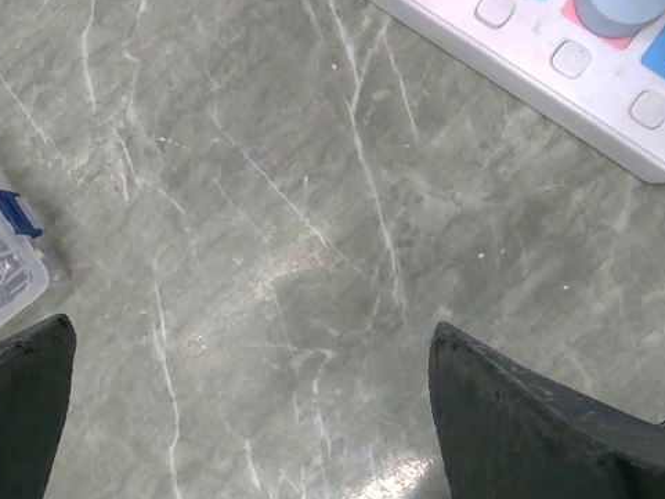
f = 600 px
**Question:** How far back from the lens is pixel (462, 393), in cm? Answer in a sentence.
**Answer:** From where the picture was taken, pixel (462, 393) is about 12.3 centimeters away.

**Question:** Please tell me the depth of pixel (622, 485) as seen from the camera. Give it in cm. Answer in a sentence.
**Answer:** The range from the camera to pixel (622, 485) is 6.8 centimeters.

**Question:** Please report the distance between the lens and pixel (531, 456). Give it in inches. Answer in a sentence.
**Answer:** The camera sees pixel (531, 456) at a depth of 3.6 inches.

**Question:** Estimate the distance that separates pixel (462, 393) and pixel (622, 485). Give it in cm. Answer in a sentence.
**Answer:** The direct distance between pixel (462, 393) and pixel (622, 485) works out to 5.6 centimeters.

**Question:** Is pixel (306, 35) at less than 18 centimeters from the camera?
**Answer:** no

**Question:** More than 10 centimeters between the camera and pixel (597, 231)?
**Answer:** yes

